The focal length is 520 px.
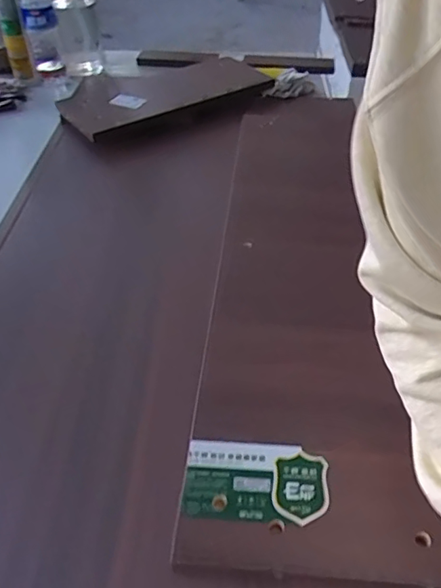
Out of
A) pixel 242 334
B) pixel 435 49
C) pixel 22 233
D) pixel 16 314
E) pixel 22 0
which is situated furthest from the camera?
pixel 22 0

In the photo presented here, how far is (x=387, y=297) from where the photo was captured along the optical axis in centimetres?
36.0

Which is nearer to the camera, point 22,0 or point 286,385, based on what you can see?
point 286,385

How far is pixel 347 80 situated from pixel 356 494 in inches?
93.37

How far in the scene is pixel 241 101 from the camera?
1046 millimetres

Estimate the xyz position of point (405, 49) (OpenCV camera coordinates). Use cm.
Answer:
(7.7, -10.1, 20.9)

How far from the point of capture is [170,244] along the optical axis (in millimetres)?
1078

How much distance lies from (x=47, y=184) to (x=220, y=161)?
36.4cm

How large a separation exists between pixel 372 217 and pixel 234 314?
0.986 ft

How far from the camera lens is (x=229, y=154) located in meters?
1.093

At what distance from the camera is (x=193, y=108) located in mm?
993

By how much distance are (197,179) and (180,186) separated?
49 mm

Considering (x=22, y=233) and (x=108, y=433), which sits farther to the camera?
(x=22, y=233)

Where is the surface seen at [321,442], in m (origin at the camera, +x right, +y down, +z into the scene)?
(0.094, 0.139, 0.484)

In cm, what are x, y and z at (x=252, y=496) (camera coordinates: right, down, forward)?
(2.7, 17.2, 44.7)

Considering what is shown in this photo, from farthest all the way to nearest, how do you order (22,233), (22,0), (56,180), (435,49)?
(22,0) > (56,180) > (22,233) > (435,49)

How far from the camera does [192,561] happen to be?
1.353ft

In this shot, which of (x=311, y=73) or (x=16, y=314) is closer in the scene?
(x=16, y=314)

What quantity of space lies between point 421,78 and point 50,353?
0.486 metres

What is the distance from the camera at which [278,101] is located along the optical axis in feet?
3.519

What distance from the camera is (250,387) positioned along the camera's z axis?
53.5cm

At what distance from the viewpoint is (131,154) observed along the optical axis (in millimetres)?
973

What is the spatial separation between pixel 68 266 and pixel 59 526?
1.401ft
